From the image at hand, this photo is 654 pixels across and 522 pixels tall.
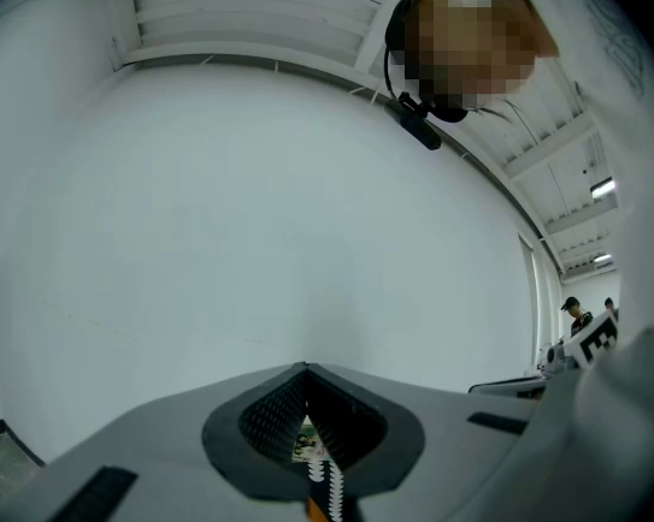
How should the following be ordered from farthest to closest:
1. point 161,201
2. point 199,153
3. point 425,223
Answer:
point 425,223 > point 199,153 > point 161,201

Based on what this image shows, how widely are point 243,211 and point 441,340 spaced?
953mm

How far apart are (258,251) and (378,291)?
1.454ft

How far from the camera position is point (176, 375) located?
1.129ft

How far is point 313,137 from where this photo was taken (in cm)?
80.5

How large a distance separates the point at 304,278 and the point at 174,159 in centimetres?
70.4

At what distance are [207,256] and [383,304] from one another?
61.5cm

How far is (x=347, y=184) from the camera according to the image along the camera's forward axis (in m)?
0.769

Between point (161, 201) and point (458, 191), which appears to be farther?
point (458, 191)

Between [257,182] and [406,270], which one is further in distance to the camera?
[406,270]

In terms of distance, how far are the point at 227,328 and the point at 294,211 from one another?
1.475 feet

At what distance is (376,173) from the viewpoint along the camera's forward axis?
0.869m

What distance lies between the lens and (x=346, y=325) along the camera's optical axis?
571 mm

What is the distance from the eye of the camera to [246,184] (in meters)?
0.599

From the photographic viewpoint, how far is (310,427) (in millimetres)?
398

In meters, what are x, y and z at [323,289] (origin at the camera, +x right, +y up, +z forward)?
(-0.011, -0.092, 0.581)

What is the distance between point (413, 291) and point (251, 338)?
2.082 feet

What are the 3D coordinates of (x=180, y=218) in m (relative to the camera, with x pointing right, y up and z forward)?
(-0.475, 0.149, 0.478)

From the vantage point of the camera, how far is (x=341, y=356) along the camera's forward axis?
0.532 m

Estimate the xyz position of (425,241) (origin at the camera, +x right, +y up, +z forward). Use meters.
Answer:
(0.479, 0.099, 0.842)

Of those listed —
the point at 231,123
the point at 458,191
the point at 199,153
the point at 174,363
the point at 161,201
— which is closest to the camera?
the point at 174,363

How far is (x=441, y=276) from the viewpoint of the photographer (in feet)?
2.676

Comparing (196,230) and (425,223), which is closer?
(196,230)
